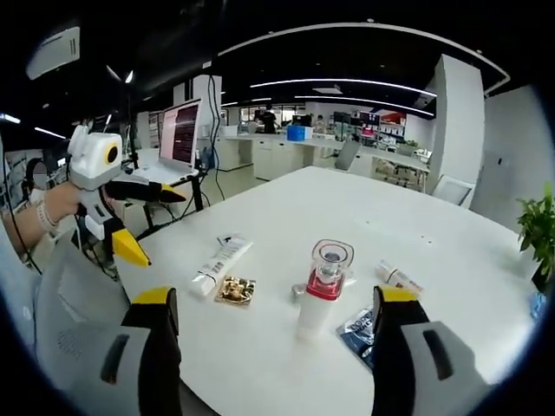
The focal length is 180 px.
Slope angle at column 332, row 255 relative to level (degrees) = 13
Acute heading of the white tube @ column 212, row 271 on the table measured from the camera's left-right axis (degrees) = 71
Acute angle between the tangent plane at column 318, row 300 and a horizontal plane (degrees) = 86
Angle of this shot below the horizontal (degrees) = 26
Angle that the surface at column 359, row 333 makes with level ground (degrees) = 3
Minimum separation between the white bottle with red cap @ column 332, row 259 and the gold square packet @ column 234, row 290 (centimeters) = 9.7
